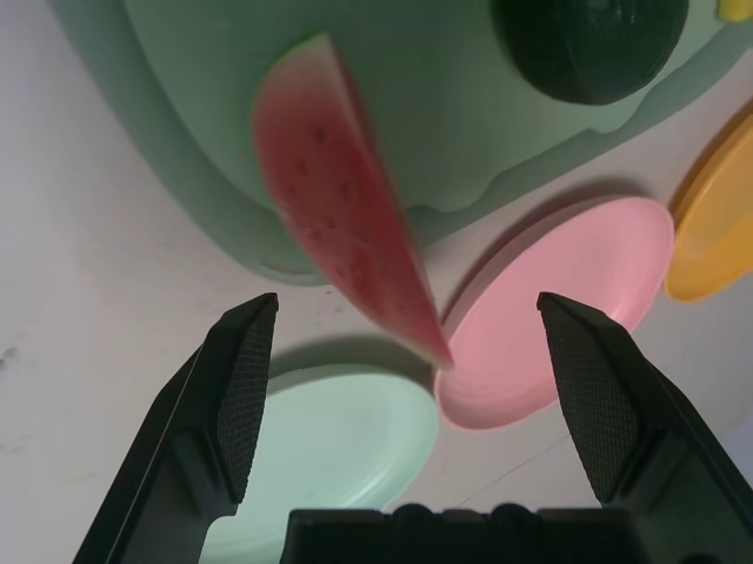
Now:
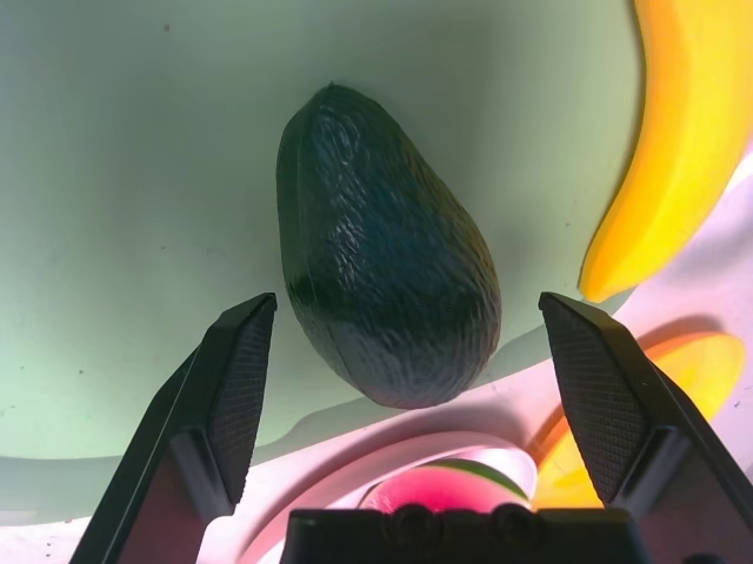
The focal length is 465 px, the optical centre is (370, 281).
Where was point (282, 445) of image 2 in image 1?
[474, 221]
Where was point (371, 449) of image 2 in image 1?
[539, 224]
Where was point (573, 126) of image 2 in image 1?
out of view
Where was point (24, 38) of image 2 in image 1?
out of view
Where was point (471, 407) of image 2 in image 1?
[617, 174]
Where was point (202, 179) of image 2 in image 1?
out of view
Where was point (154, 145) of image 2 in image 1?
out of view
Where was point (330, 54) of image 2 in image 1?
out of view
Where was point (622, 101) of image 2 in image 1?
out of view
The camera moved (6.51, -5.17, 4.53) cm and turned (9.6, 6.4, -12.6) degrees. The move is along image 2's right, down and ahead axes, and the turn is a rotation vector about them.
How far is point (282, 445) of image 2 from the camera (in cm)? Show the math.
In image 1: (474, 221)
Lens distortion: small
Corrected for the turn = (474, 221) rotated by (-9.6, -6.4, 12.6) degrees = (422, 317)
Parallax in x = 422 - 282 = 140 px
Pixels from centre = 422 - 370 = 52 px
Depth = (focal length * move right - pixels from centre * move ahead) / parallax = (465 * 6.51 - 52 * 4.53) / 140 = (3027.15 - 235.56) / 140 = 2791.59 / 140 = 19.9 cm
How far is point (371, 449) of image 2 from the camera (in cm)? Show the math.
In image 1: (539, 224)
Lens distortion: small
Corrected for the turn = (539, 224) rotated by (-9.6, -6.4, 12.6) degrees = (482, 334)
Parallax in y = 334 - 449 = -115 px
Pixels from centre = 334 - 281 = 53 px
Depth = (focal length * move down - pixels from centre * move ahead) / parallax = (465 * (-5.17) - 53 * 4.53) / (-115) = (-2404.05 - 240.09) / (-115) = -2644.14 / (-115) = 23.0 cm
